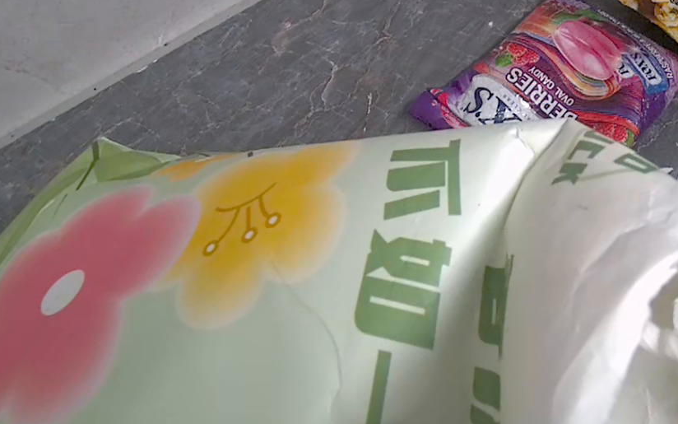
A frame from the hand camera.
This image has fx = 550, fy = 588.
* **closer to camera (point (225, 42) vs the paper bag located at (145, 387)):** The paper bag located at (145, 387).
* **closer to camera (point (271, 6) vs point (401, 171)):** Point (401, 171).
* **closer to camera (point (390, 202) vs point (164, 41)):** Point (390, 202).
